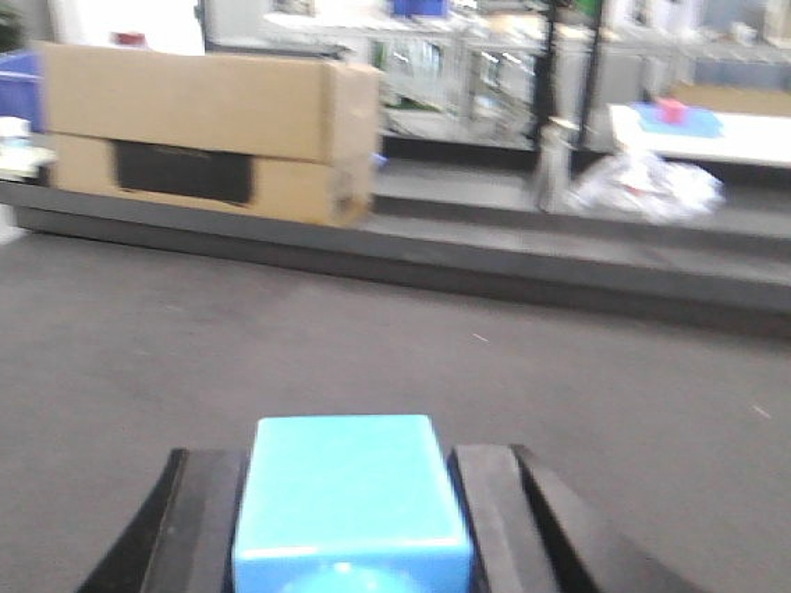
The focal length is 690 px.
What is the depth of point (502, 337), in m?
0.844
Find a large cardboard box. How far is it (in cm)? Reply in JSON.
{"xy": [251, 135], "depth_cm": 96.4}
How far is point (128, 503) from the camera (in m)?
0.582
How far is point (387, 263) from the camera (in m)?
0.957
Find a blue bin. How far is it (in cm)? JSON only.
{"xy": [6, 80], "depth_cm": 159.2}
